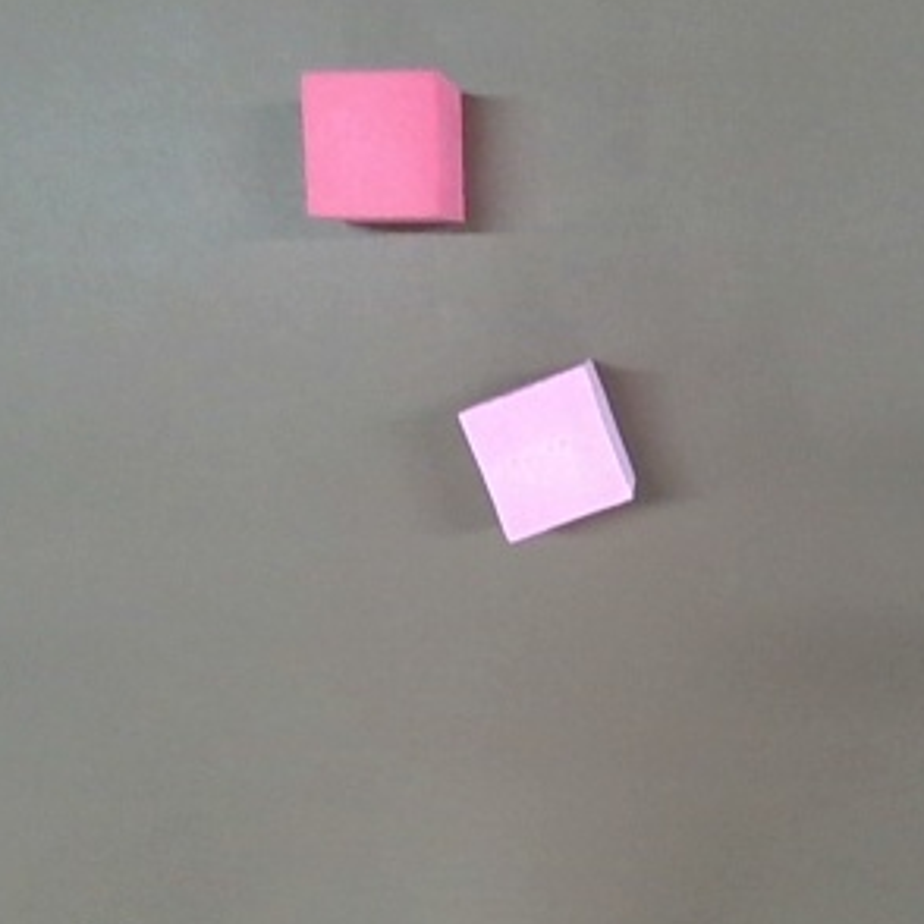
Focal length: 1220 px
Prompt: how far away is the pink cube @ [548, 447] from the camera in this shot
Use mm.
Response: 540 mm

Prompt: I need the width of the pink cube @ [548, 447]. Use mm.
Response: 62 mm

